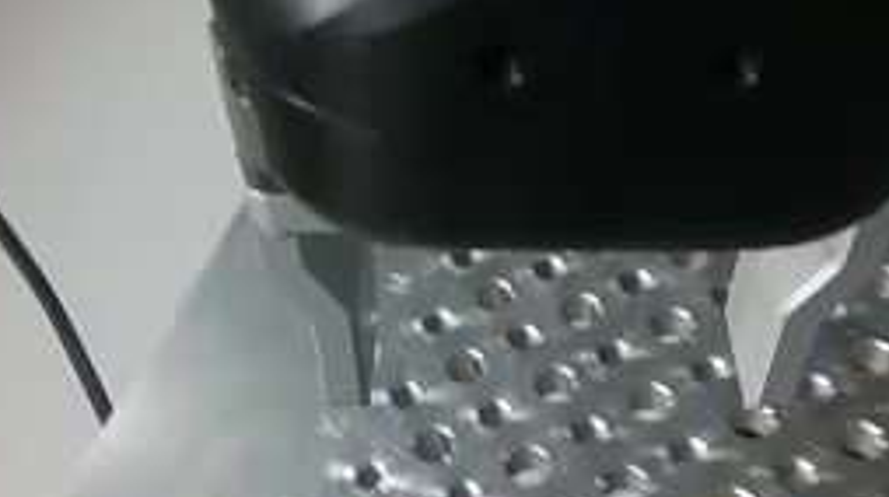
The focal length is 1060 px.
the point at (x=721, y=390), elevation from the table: 0.0 inches
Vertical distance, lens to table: 7.4 inches
